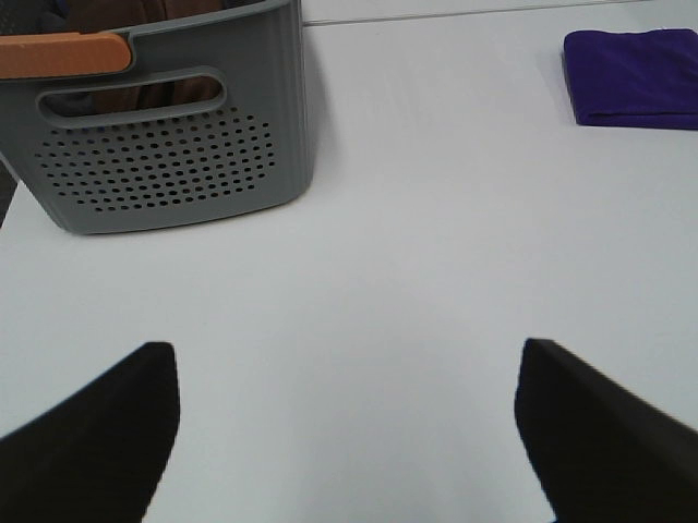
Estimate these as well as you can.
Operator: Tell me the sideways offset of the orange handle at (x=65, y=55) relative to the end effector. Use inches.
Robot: 6.5 in to the left.
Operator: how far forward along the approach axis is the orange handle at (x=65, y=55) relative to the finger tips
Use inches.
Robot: 9.6 in.
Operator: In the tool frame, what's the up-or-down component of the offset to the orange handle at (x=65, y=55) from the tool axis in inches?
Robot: 2.3 in up.
